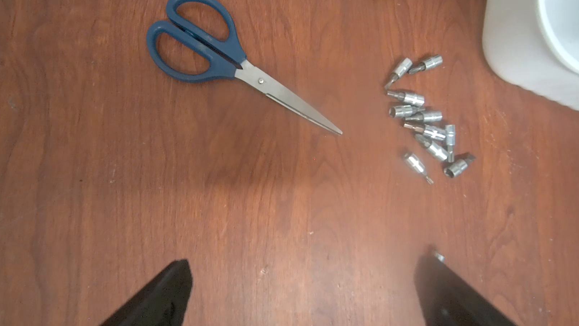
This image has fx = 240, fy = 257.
- Would the fingers be to the right of the white storage box seen at (571,19) in this picture? True or false?
- false
- robot gripper, reach the white storage box seen at (571,19): which vertical image direction?
- up
